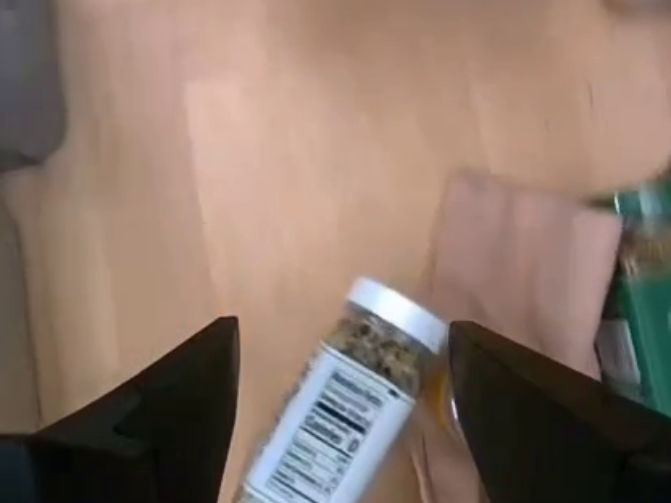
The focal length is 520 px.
Q1. The surface at column 321, row 500 — depth?
A1. about 19.7 centimetres

Q2. which of the surface at column 376, row 142 and the surface at column 616, row 236 does the camera see from farther away
A2. the surface at column 376, row 142

Q3. what depth is the surface at column 291, row 87 at
A3. about 25.6 centimetres

Q4. From where this photo was taken, how far away is the surface at column 407, row 124?
A4. about 25.8 centimetres

